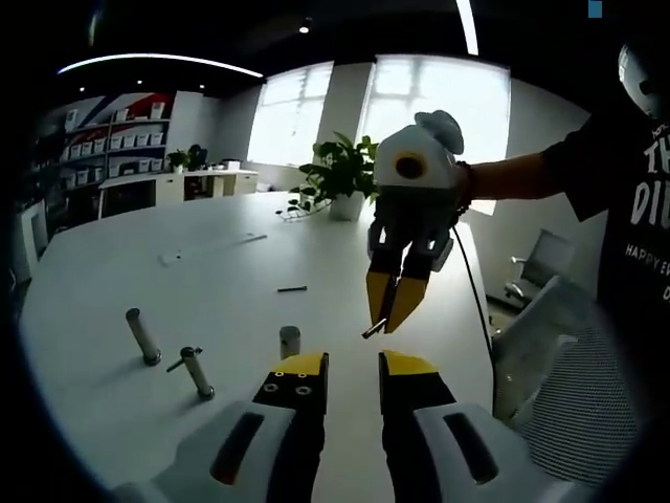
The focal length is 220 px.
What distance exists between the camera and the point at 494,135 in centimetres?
174.9

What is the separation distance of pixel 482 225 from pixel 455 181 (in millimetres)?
2298

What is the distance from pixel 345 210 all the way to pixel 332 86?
9.307 feet

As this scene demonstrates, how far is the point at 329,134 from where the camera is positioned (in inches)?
108.39

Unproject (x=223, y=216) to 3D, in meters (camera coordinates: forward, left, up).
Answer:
(0.687, 0.446, 0.138)

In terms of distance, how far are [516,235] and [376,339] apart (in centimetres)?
236.1

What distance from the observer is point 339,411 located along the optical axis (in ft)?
0.586

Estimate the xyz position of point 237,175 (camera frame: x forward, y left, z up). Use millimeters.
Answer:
(2777, 1630, 1160)

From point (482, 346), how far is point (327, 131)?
3.147 meters

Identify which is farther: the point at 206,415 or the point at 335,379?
the point at 335,379

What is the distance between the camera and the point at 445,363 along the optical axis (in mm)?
260

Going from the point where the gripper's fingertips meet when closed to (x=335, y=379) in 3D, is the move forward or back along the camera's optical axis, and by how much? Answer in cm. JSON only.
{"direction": "forward", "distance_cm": 10.1}

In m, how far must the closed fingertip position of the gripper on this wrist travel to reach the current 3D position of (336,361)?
0.146

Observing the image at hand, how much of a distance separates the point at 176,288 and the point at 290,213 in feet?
2.050

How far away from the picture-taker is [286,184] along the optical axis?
135.35 inches

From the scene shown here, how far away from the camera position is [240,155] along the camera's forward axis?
3852mm

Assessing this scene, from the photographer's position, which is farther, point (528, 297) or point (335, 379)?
point (528, 297)

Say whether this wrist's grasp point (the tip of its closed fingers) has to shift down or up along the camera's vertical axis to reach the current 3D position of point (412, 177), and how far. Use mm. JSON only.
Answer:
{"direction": "up", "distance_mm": 126}

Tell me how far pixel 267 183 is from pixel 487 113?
11.683 feet

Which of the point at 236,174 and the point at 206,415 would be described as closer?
the point at 206,415

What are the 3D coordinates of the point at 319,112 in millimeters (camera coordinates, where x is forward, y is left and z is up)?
(2873, 452, 2187)

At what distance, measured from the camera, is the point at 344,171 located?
31.94 inches

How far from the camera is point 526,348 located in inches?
8.81

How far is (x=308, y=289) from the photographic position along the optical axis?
1.240 ft

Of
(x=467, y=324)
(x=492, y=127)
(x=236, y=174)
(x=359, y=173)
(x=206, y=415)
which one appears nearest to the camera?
(x=206, y=415)

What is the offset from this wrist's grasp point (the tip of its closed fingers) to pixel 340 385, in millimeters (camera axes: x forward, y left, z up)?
(95, 13, -82)

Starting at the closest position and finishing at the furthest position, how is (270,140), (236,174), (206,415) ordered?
(206,415) < (236,174) < (270,140)
